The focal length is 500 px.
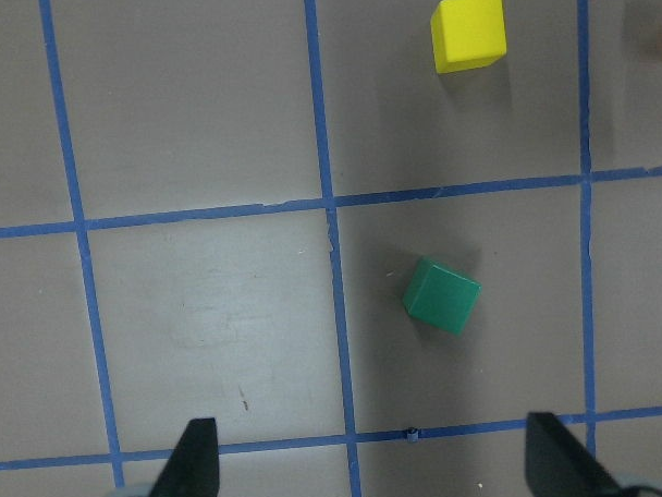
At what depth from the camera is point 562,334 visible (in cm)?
49.6

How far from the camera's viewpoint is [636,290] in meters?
0.489

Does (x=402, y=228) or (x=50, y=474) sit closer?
(x=402, y=228)

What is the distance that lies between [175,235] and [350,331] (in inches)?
7.60

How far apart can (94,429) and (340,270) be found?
30.0 cm

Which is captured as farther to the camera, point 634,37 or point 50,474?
point 50,474

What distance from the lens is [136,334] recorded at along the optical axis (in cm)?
50.0

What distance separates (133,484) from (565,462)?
1.697 ft

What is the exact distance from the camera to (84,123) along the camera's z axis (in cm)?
46.9

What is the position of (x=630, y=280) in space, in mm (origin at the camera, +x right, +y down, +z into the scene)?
(291, 31, 488)

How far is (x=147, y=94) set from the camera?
1.525 feet

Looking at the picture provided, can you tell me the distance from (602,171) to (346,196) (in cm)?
24.2

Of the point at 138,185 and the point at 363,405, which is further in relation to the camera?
the point at 363,405

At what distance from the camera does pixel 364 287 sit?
49.1cm

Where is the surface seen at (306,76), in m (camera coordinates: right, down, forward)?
(-0.023, -0.158, 0.462)

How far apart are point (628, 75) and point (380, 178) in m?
0.245

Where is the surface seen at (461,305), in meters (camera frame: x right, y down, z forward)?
(0.114, 0.050, 0.440)

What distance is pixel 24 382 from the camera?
1.666 ft

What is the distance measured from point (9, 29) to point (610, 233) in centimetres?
59.3

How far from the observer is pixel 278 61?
1.509 ft

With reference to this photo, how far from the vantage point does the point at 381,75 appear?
1.513 ft
